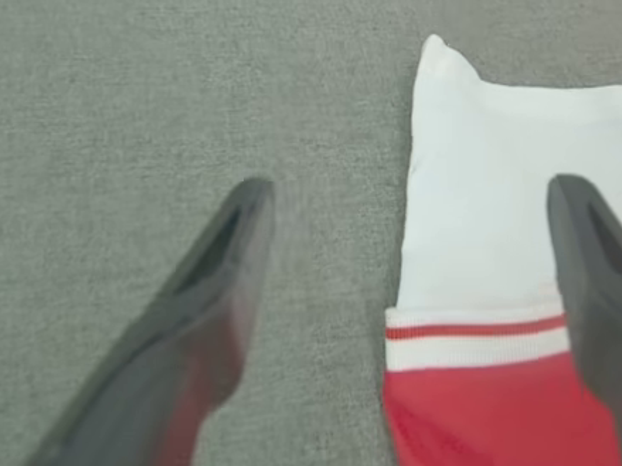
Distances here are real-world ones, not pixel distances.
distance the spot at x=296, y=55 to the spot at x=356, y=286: 10.1 cm.
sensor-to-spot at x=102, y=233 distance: 22.9 cm.
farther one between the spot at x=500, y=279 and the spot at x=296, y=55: The spot at x=296, y=55.
